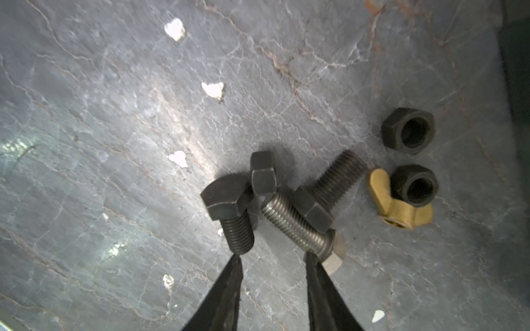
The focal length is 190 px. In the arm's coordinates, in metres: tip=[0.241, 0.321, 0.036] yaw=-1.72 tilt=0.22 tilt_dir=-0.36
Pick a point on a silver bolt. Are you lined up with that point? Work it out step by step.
Silver bolt: at (298, 226)
Where the gripper would land: (274, 234)
Error right in the image: about 0.012 m
Error up in the image: about 0.016 m
Image right, in the arm's axes = (cos(yaw), sin(yaw)) = (cos(-1.72), sin(-1.72)) = (-0.149, -0.989)
Image up, in the arm's axes = (-sin(yaw), cos(yaw)) = (0.989, -0.149)
Move = error right * image right + error up * image up = 0.012 * (-0.149, -0.989) + 0.016 * (0.989, -0.149) = (0.014, -0.014) m
New position = tip + move = (0.241, 0.321) + (0.014, -0.014) = (0.255, 0.307) m
Length of the move = sqrt(0.014^2 + (-0.014)^2) = 0.01980 m
Lined up (within 0.02 m)? 0.01980 < 0.02, so yes
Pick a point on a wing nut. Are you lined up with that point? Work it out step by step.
Wing nut: at (399, 212)
Where the gripper would land: (274, 234)
Error right in the image: about 0.067 m
Error up in the image: about 0.022 m
Image right, in the arm's axes = (cos(yaw), sin(yaw)) = (cos(-1.72), sin(-1.72)) = (-0.149, -0.989)
Image up, in the arm's axes = (-sin(yaw), cos(yaw)) = (0.989, -0.149)
Move = error right * image right + error up * image up = 0.067 * (-0.149, -0.989) + 0.022 * (0.989, -0.149) = (0.012, -0.070) m
New position = tip + move = (0.241, 0.321) + (0.012, -0.070) = (0.253, 0.251) m
Length of the move = sqrt(0.012^2 + (-0.070)^2) = 0.071 m
Lined up (within 0.02 m)? 0.071 >= 0.02, so no
